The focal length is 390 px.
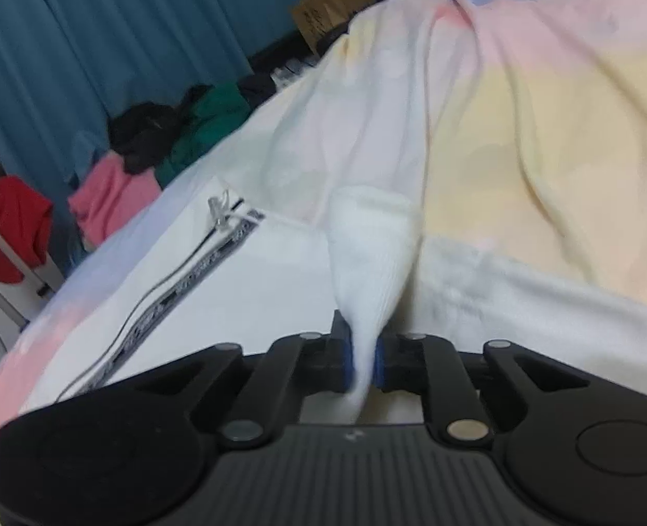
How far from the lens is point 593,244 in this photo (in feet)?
0.466

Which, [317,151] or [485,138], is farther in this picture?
[317,151]

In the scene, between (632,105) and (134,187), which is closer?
(632,105)

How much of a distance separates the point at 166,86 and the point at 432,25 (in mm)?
1234

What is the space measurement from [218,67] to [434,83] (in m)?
1.327

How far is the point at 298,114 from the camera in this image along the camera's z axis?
366 mm

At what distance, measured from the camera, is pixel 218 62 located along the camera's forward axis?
1340mm

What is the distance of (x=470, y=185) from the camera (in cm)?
19.9

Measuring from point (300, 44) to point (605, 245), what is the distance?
154.1cm

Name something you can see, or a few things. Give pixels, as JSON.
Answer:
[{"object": "striped leg", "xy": [184, 285]}]

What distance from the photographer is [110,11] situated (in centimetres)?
103.9

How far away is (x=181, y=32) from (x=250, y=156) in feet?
4.088

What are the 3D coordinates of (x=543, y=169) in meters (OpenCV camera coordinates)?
(0.119, -0.050, 0.181)

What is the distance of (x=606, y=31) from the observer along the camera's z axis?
0.232m

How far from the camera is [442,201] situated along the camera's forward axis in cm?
20.0

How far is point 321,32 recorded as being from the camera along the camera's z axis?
3.988 feet

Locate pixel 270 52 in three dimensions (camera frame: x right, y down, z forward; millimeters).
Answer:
(-229, -837, 1383)

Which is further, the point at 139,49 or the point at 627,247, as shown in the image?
the point at 139,49
